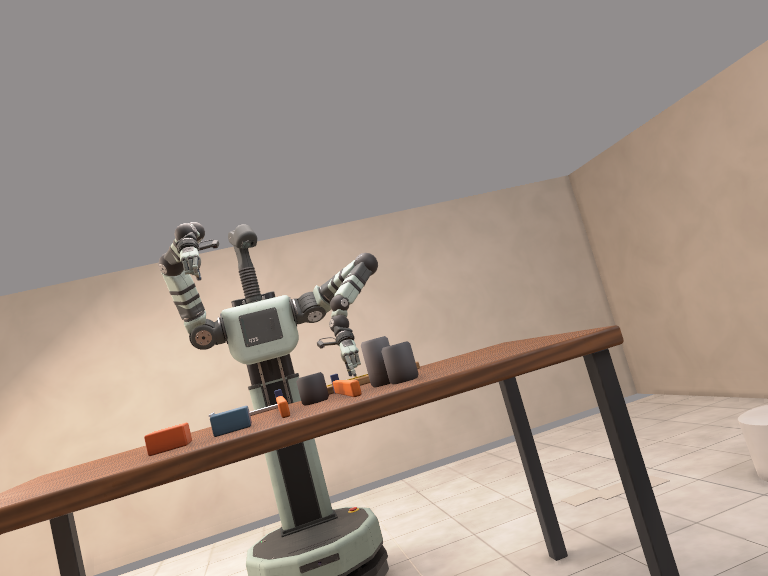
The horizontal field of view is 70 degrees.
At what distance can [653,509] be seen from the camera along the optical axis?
1.348 meters

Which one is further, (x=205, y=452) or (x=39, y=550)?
(x=39, y=550)

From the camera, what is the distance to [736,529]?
69.44 inches

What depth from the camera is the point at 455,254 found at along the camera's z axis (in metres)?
4.120

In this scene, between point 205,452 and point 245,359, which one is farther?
point 245,359

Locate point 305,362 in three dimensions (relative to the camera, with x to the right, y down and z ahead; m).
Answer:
(-0.539, 0.511, 3.765)

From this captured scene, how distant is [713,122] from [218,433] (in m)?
3.100

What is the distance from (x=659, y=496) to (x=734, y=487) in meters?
0.265

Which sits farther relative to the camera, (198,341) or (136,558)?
(136,558)

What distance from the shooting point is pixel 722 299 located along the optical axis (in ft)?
10.746

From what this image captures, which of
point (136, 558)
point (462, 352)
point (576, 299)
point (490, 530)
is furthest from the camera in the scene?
point (576, 299)

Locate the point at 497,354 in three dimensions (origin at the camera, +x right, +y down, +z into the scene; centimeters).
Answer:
(31.0, 18.2, 149.7)

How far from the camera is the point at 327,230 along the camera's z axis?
12.947 feet

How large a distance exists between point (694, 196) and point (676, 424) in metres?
1.352

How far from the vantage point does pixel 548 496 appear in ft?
6.265

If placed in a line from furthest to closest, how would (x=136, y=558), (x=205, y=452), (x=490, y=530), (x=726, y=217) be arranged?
(x=136, y=558) → (x=726, y=217) → (x=490, y=530) → (x=205, y=452)

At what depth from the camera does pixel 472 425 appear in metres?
3.935

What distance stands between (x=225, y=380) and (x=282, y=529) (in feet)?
5.306

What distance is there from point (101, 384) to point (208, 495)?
3.216 ft

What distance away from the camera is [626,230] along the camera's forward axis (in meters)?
3.929

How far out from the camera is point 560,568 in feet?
5.985

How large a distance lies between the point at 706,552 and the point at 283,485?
148.5cm

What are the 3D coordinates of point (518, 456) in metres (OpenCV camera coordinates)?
(0.825, 1.033, 3.363)
